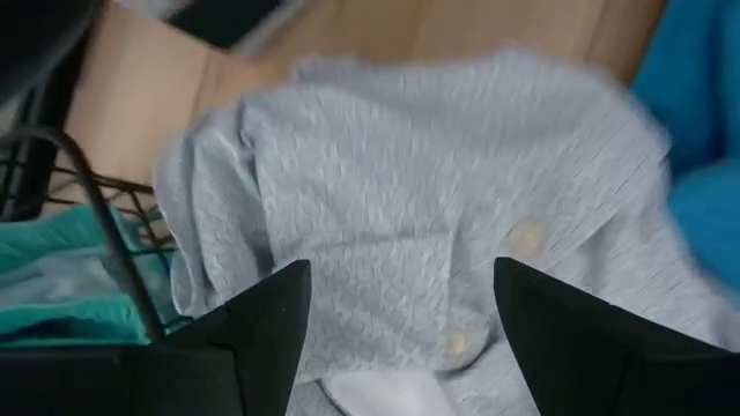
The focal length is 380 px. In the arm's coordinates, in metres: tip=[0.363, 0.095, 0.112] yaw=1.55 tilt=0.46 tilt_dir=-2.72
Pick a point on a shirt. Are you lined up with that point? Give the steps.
Shirt: pixel (393, 220)
Spot straight below the gripper: (420, 264)
Error right in the picture: about -0.010 m
Error up in the picture: about 0.018 m
Picture right, in the arm's axes = (cos(yaw), sin(yaw)) = (cos(1.55), sin(1.55)) = (0.021, 1.000)
Picture up, in the arm's axes = (-sin(yaw), cos(yaw)) = (-1.000, 0.021)
Move = error right * picture right + error up * picture up = -0.010 * (0.021, 1.000) + 0.018 * (-1.000, 0.021) = (-0.018, -0.010) m
Goal = tip + move = (0.363, 0.095) + (-0.018, -0.010) = (0.345, 0.085) m
Distance to move = sqrt((-0.018)^2 + (-0.010)^2) = 0.021 m
Lined up (within 0.02 m)? 0.021 >= 0.02, so no
